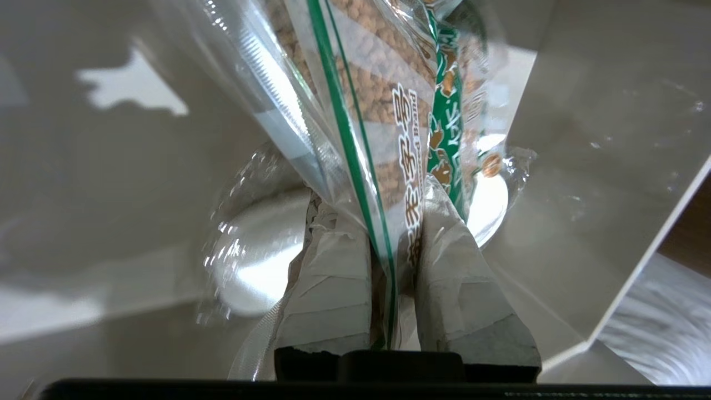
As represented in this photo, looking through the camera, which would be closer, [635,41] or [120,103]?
[120,103]

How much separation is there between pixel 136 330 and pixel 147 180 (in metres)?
0.109

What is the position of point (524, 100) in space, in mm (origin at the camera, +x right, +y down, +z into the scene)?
(160, -96, 334)

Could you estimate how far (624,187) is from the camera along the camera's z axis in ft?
0.881

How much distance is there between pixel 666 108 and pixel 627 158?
1.58 inches

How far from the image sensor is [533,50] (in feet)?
1.028

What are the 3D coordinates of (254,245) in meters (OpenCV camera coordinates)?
(-0.066, 0.028, 0.233)

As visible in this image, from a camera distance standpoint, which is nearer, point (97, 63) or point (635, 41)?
point (97, 63)

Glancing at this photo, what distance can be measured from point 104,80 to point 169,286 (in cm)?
14.3

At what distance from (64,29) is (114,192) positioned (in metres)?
0.085

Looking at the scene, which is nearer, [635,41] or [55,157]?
[55,157]

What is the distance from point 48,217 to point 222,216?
0.091 m

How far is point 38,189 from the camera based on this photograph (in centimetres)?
18.6

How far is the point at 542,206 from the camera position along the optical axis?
1.084 feet

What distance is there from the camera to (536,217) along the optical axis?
337 mm

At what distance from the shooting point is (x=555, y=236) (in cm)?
32.0

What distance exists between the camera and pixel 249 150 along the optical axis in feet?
0.762

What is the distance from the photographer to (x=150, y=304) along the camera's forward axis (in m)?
0.252

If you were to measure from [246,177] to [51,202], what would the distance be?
0.104 m

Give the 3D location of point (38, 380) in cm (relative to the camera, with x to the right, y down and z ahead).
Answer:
(-17.9, 10.1, 20.1)

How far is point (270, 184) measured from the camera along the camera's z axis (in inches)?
9.18
